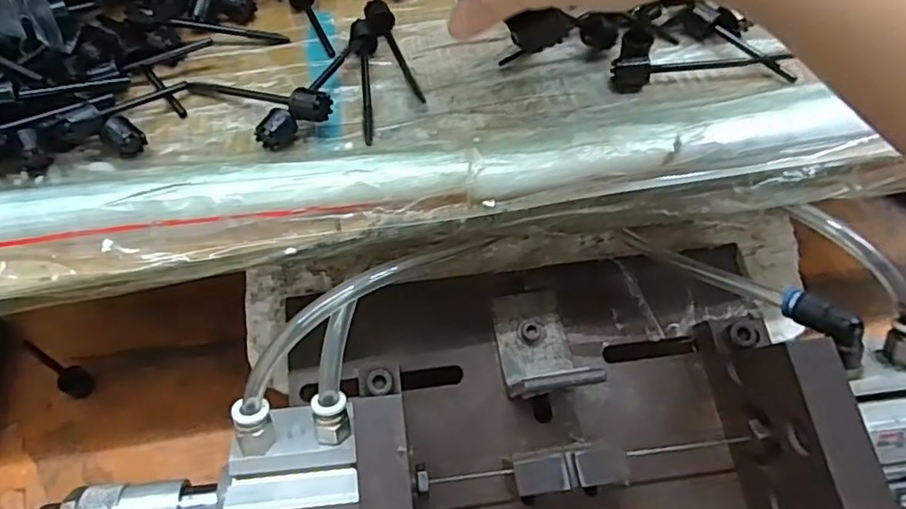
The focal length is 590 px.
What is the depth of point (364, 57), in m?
0.291
